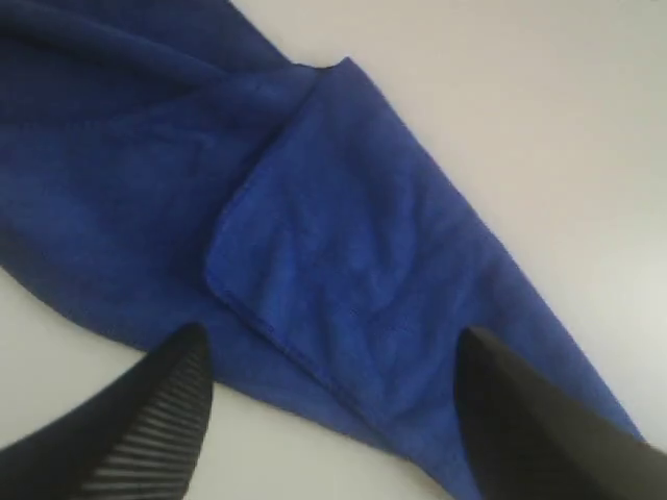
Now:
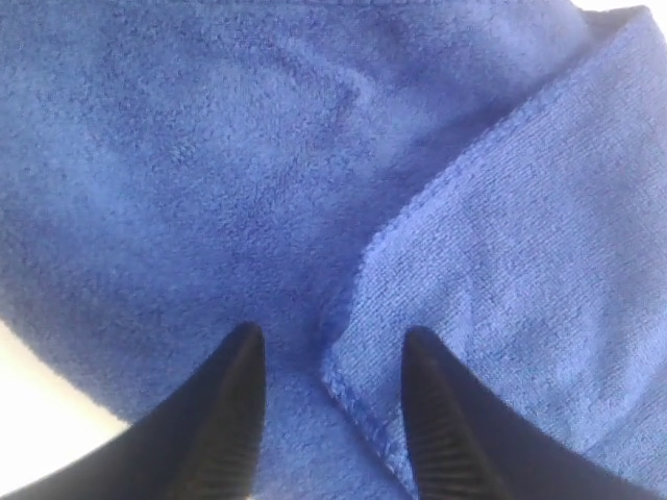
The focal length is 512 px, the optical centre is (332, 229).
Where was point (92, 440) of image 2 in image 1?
[100, 353]
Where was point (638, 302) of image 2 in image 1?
[391, 214]
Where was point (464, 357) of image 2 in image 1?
[295, 268]
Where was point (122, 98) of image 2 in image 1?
[83, 177]
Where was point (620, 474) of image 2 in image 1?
[407, 313]
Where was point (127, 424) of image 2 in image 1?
[117, 341]
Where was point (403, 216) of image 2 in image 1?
[239, 198]
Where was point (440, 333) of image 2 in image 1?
[277, 256]
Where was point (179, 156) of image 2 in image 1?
[117, 198]
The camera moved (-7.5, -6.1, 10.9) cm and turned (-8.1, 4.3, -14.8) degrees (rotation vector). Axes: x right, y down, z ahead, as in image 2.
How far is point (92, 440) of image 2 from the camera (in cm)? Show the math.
In image 1: (100, 353)
Lens distortion: small
Corrected for the turn = (100, 353) rotated by (8.1, -4.3, 14.8) degrees = (41, 213)
Shift in y = 213 - 440 = -227 px
Pixels from centre = 213 - 229 = -16 px
Depth = (focal length * move down - pixels from centre * move ahead) / shift = (512 * (-6.1) - (-16) * 10.9) / (-227) = (-3123.2 - (-174.4)) / (-227) = -2948.8 / (-227) = 13.0 cm
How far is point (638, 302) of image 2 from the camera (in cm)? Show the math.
In image 1: (391, 214)
Lens distortion: small
Corrected for the turn = (391, 214) rotated by (8.1, -4.3, 14.8) degrees = (364, 153)
Shift in x = 364 - 638 = -274 px
Pixels from centre = 364 - 332 = 32 px
Depth = (focal length * move right - pixels from centre * move ahead) / shift = (512 * (-7.5) - 32 * 10.9) / (-274) = (-3840 - 348.8) / (-274) = -4188.8 / (-274) = 15.3 cm
